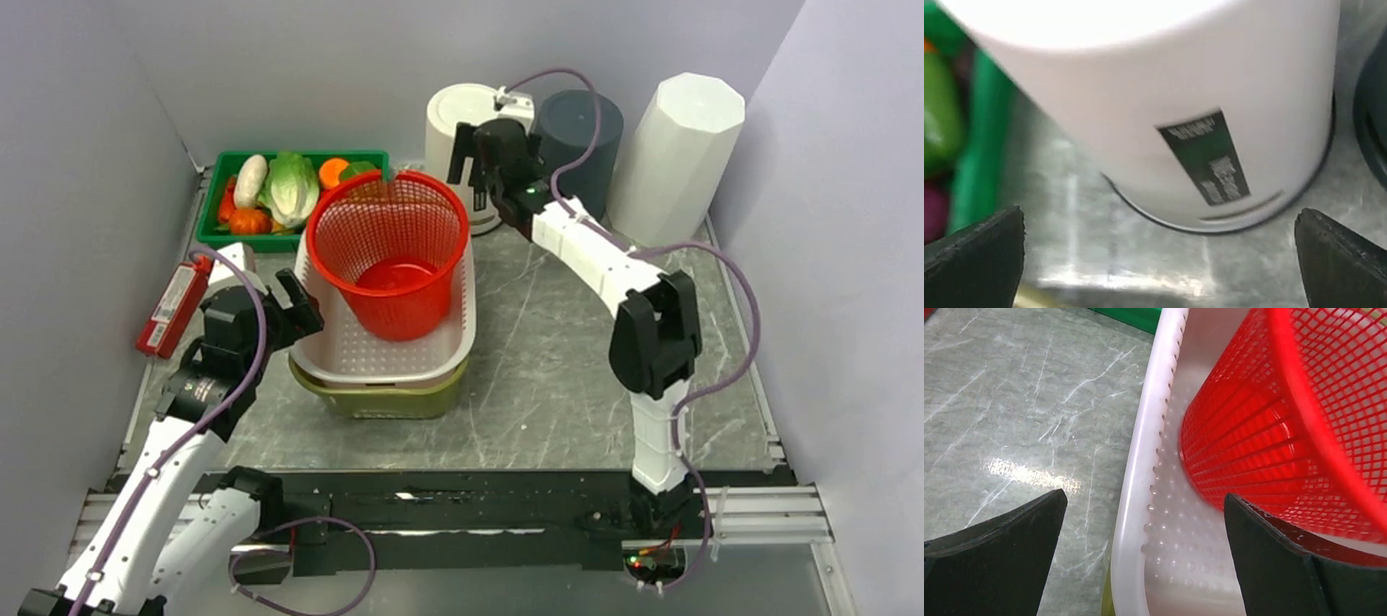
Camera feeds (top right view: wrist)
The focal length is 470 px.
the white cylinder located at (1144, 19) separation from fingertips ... 6.1 centimetres
